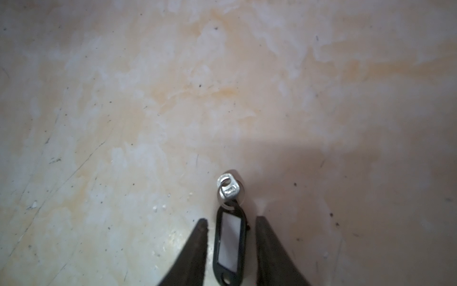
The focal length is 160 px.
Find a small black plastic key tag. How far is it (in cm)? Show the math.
Position in the image: (232, 227)
Edge pixels: (214, 241), (245, 244)
Span in the image = sqrt((245 - 214)^2 + (244 - 241)^2) = 31 px
Actual span ≈ 2.0 cm
Distance from the camera = focal length * actual span / span in the image = 160 * 2.0 / 31 = 10.3 cm
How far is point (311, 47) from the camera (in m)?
0.103
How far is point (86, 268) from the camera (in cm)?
12.9
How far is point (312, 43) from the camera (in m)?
0.103
